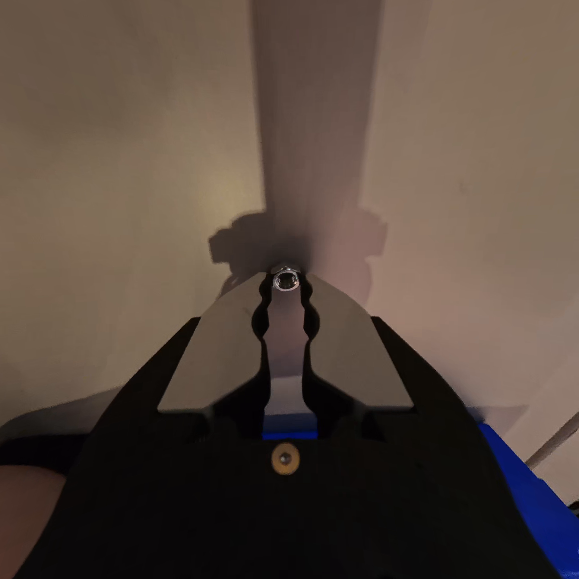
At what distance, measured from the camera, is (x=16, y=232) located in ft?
0.40

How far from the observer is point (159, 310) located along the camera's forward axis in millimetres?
153

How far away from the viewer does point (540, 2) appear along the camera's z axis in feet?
0.31

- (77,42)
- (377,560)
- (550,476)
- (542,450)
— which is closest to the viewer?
(377,560)

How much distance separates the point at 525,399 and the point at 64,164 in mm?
388

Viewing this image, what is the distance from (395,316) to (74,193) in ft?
0.64

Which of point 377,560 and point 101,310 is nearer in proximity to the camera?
point 377,560

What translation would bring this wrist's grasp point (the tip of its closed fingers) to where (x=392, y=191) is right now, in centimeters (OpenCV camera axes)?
(5.5, -4.5, -1.9)

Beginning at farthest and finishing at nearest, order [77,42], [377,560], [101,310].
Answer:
[101,310]
[77,42]
[377,560]

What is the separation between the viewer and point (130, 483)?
0.05 meters

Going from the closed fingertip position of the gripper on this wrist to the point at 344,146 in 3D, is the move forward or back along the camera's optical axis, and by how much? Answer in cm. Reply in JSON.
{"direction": "back", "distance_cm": 3.2}

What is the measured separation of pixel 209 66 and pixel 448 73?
0.10 m

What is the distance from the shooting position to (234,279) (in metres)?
0.15

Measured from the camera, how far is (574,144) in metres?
0.12

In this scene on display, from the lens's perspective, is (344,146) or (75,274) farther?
(75,274)

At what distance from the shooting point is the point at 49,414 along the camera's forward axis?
19.4 centimetres

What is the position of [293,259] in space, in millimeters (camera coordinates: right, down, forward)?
(3, -18, 142)

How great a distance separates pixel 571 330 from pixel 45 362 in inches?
15.32

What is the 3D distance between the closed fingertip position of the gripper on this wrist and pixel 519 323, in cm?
18.0

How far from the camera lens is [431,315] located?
17.1 cm

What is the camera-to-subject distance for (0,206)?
116mm

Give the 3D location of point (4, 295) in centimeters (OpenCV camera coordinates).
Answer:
(-16.3, 0.4, 13.9)

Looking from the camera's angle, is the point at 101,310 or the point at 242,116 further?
the point at 101,310

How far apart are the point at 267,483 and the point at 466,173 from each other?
0.16 metres

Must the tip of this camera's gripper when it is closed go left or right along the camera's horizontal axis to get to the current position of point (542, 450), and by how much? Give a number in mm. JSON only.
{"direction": "right", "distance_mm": 311}

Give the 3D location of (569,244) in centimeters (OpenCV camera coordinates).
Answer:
(17.3, -2.8, 15.0)

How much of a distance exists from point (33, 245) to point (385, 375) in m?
0.18
